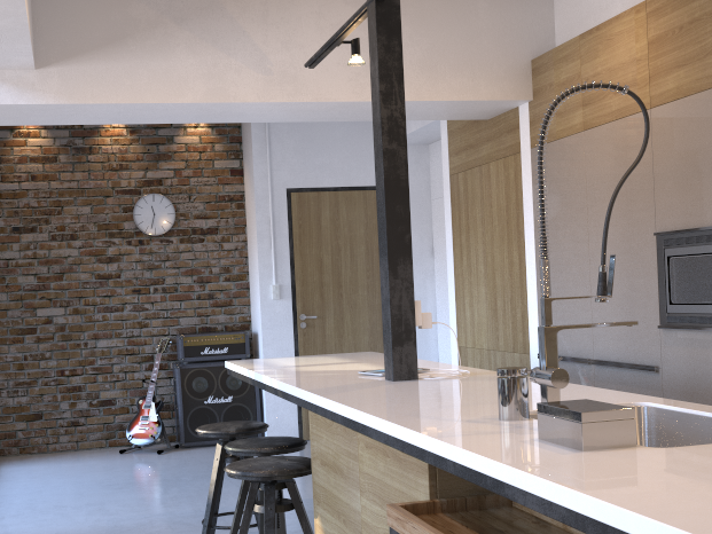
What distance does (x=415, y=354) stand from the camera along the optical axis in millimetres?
3793

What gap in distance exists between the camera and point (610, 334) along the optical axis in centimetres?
502

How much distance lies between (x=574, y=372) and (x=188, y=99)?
2.46 metres

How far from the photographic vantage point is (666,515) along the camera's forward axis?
1488mm

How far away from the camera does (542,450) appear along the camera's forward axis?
209cm

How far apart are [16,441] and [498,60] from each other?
516cm

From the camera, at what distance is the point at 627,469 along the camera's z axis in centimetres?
185

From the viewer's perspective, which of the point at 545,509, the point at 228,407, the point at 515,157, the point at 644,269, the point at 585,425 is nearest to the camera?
the point at 545,509

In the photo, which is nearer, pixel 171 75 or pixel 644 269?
pixel 644 269

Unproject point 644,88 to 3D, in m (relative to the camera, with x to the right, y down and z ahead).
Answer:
(1.29, -0.79, 4.67)

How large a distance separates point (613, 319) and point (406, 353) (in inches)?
62.9

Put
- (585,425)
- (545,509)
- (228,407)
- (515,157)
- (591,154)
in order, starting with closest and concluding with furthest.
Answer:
(545,509)
(585,425)
(591,154)
(515,157)
(228,407)

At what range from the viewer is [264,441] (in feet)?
14.0

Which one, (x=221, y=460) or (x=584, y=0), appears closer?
(x=221, y=460)

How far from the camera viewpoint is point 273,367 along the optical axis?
4.77 m

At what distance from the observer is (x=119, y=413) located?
854 cm

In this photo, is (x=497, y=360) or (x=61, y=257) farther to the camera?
(x=61, y=257)

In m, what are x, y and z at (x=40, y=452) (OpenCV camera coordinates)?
(-2.65, 1.55, 8.35)

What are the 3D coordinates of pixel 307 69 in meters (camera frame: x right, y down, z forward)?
(-0.26, -1.04, 5.39)

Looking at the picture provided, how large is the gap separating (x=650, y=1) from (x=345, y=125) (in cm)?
432

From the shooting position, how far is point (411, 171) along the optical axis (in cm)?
885

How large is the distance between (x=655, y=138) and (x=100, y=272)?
5297 millimetres

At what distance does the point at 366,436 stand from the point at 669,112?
7.77ft
